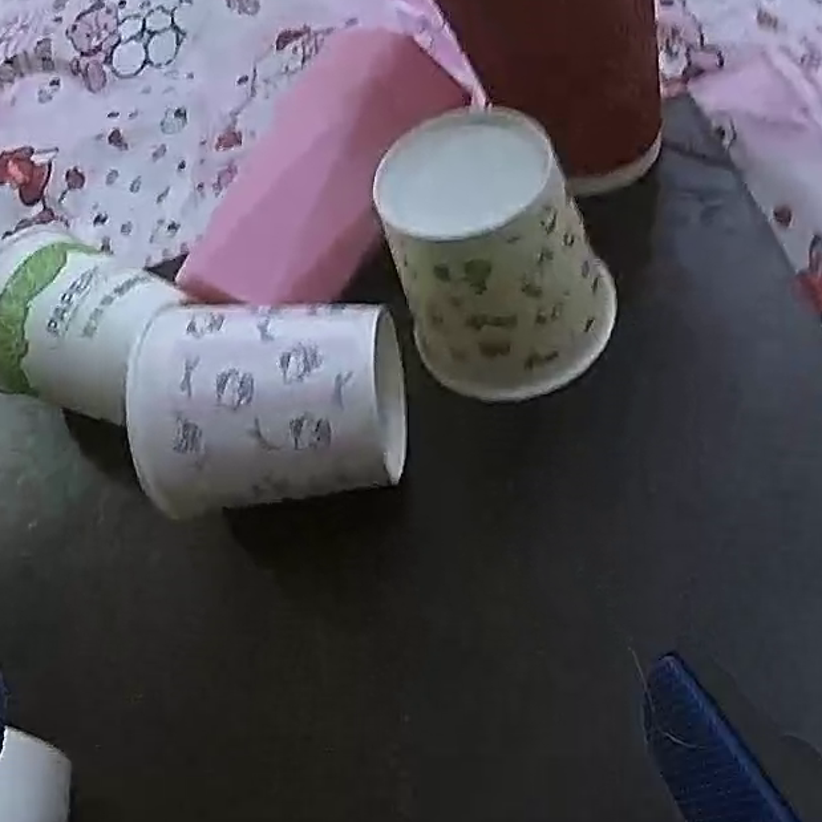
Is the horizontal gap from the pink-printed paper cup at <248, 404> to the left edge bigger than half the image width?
No

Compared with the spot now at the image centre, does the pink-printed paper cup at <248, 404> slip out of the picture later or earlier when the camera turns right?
Earlier

